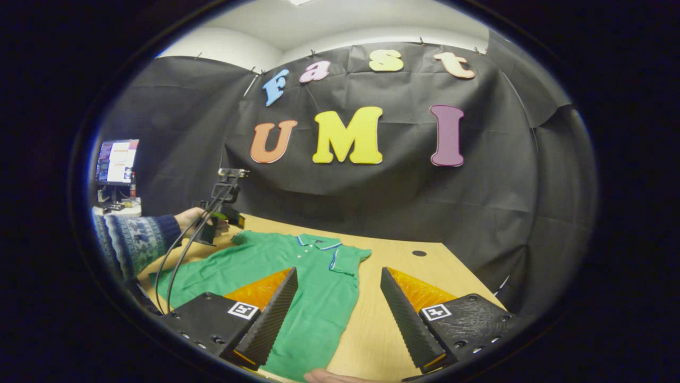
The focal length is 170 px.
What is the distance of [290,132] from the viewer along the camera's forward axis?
0.847 meters

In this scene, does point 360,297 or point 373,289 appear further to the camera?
point 373,289

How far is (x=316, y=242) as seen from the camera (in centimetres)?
57.9

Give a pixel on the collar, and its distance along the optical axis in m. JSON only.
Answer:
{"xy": [319, 242], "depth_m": 0.587}

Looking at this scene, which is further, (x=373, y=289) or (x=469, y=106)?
(x=469, y=106)

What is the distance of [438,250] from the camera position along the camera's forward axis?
53.4cm

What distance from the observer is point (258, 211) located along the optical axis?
0.921m

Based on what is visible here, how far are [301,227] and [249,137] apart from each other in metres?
0.736

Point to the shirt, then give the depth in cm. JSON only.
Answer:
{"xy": [303, 276], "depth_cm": 36.9}

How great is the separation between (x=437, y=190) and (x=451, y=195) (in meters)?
0.066

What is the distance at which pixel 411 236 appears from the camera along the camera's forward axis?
680 millimetres

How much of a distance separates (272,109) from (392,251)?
1134mm

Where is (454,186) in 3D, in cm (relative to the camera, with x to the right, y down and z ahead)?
(46.1, -4.5, 58.0)

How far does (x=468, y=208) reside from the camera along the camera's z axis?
1.820 ft

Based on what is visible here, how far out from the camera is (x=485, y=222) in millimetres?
506

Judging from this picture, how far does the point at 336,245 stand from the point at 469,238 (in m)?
0.560

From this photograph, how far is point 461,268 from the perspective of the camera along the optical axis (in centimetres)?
38.0

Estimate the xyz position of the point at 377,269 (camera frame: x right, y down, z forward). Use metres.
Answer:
(0.100, 0.233, 0.425)

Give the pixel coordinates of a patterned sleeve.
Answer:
[133,239]

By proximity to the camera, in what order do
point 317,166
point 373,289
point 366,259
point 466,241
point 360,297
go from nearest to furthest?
point 360,297, point 373,289, point 366,259, point 466,241, point 317,166

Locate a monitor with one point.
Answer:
[117,159]
